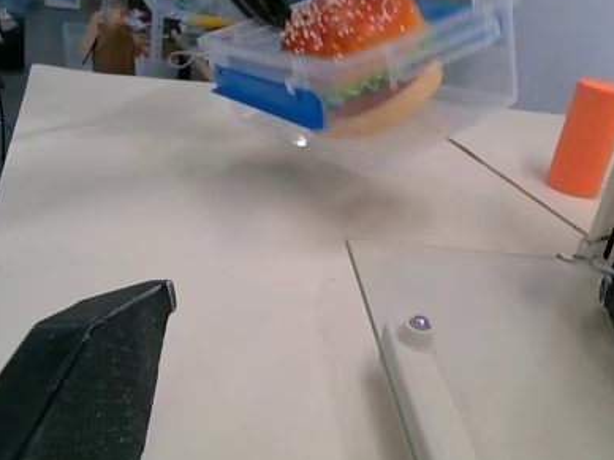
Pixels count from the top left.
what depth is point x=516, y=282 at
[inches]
14.2

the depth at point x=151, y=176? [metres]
0.419

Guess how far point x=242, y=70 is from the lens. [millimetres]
388

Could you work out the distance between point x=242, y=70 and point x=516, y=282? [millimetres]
208

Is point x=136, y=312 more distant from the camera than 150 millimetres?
No

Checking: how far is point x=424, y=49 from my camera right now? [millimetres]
348

